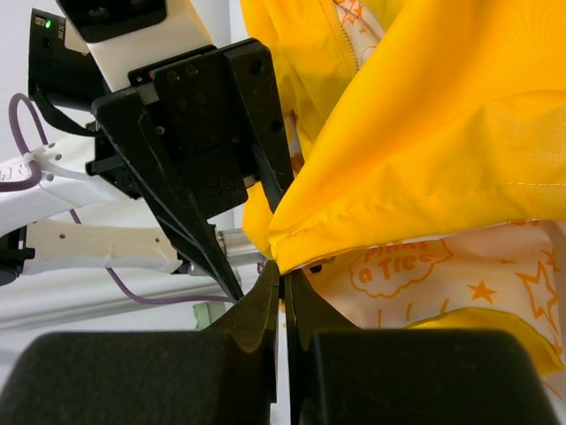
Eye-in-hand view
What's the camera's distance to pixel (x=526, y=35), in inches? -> about 4.8 inches
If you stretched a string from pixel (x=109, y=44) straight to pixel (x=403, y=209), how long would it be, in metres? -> about 0.147 metres
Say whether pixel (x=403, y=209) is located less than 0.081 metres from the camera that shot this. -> nope
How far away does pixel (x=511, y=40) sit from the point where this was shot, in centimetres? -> about 12.5 centimetres
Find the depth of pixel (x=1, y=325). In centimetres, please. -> about 81.1 centimetres
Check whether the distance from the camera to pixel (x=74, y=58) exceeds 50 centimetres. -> nope
